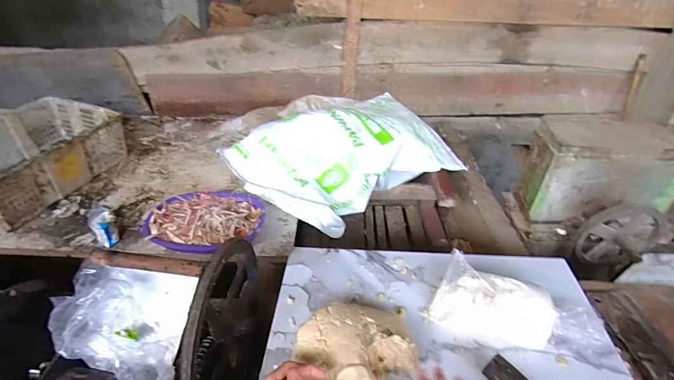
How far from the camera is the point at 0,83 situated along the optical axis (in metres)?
1.442

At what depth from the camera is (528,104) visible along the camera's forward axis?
162.0cm

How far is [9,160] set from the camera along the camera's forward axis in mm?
1179

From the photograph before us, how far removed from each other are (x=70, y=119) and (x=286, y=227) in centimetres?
92.6

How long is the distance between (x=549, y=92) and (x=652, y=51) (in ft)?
1.339

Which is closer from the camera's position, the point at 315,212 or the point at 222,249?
the point at 222,249

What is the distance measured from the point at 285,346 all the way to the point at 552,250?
796 mm

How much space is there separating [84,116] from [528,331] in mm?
1457

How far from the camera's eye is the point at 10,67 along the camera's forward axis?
56.30 inches

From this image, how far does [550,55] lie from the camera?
1.496 meters

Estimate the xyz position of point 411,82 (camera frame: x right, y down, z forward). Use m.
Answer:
(0.325, -0.466, 1.553)

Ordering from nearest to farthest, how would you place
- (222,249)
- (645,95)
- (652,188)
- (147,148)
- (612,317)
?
(222,249) < (612,317) < (652,188) < (147,148) < (645,95)

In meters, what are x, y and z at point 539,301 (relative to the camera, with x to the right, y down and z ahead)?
(0.283, 0.156, 0.498)

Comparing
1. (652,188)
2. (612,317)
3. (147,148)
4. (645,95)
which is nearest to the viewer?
(612,317)

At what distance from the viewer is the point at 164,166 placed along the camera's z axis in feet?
4.050

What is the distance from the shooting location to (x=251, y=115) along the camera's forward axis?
138.4cm

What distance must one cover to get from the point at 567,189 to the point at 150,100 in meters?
1.551

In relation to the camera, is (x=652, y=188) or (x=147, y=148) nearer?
(x=652, y=188)

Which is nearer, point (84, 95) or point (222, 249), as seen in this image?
point (222, 249)

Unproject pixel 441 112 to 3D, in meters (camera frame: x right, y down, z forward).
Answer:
(0.475, -0.351, 1.623)

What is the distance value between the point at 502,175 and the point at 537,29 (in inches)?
25.12

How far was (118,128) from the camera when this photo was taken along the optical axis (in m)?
1.220

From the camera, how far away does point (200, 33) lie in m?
1.430
